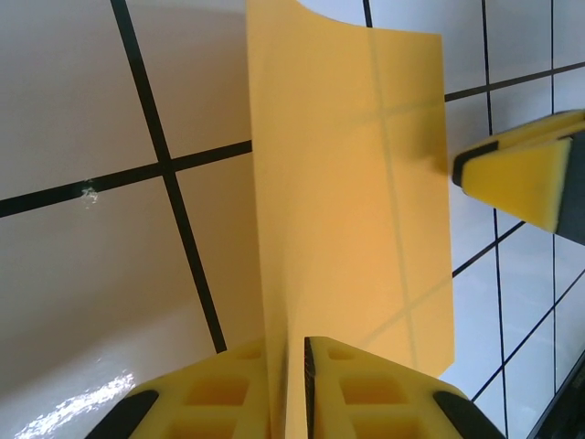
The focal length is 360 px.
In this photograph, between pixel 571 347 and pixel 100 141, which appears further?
pixel 571 347

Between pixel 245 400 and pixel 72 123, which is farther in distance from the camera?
pixel 72 123

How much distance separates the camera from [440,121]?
189mm

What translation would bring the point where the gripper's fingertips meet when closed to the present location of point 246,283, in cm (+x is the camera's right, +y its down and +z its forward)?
(-1.7, -1.2, 3.6)

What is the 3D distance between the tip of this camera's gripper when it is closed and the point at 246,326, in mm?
42

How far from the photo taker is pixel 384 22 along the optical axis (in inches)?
6.18

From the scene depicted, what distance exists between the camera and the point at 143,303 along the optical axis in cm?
10.9

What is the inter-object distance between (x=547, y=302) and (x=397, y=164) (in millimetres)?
243

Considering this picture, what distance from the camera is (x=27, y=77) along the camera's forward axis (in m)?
0.087

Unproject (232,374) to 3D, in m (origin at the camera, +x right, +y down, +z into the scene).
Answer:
(-0.011, 0.030, 0.070)

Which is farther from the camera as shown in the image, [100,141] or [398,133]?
[398,133]

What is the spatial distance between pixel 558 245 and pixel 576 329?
0.405 ft

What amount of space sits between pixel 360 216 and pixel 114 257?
0.099m

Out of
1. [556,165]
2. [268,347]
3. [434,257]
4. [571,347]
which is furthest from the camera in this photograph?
[571,347]

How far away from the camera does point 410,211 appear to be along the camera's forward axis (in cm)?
18.2

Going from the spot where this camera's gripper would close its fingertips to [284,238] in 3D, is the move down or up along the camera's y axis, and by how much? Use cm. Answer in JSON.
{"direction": "up", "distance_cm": 2.8}

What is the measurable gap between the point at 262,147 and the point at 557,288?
12.96 inches

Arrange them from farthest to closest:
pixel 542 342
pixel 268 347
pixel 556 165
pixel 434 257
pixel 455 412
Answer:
pixel 542 342
pixel 434 257
pixel 556 165
pixel 268 347
pixel 455 412

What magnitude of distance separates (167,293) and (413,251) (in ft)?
0.414

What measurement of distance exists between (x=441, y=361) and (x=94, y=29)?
230mm

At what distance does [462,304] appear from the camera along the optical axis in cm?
22.4

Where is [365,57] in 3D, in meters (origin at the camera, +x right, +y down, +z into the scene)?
(0.031, -0.069, 0.151)

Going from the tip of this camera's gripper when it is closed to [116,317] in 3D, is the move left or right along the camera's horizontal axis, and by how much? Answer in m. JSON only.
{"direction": "left", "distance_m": 0.052}

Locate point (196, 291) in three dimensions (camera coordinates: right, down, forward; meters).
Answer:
(-0.031, 0.023, 0.119)

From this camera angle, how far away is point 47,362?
0.095 metres

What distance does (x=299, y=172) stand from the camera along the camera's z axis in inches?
5.33

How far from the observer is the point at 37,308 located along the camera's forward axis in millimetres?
93
